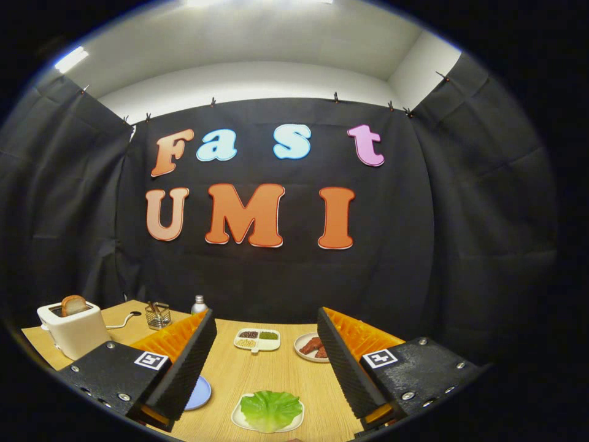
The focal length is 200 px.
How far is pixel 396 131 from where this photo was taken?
2.894ft

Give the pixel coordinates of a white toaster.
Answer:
[73,332]

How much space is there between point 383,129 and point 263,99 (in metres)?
0.685

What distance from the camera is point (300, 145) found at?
0.893m

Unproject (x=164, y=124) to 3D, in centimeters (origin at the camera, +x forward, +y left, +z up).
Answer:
(96.8, 81.3, 74.8)

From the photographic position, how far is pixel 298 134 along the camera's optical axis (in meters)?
0.900

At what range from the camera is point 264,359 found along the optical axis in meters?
0.460

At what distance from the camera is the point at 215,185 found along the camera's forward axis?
888 mm

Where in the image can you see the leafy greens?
(270,409)

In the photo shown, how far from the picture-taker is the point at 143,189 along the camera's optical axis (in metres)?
0.929

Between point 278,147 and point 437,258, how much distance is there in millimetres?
949

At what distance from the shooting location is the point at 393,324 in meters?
0.768

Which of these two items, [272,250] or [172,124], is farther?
[172,124]

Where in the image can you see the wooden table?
[250, 375]

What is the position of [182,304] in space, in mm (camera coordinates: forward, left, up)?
(858, 579, -506)

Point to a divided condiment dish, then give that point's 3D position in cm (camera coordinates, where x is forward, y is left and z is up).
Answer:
(257, 339), at (56.6, 11.0, -46.4)

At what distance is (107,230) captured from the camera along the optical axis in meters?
0.833

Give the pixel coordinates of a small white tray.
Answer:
(296, 422)

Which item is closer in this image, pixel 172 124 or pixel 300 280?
pixel 300 280

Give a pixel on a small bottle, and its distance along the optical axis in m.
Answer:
[199,303], 0.545 m

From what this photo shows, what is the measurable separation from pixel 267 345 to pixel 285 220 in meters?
0.573

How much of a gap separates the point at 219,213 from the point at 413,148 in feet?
3.409
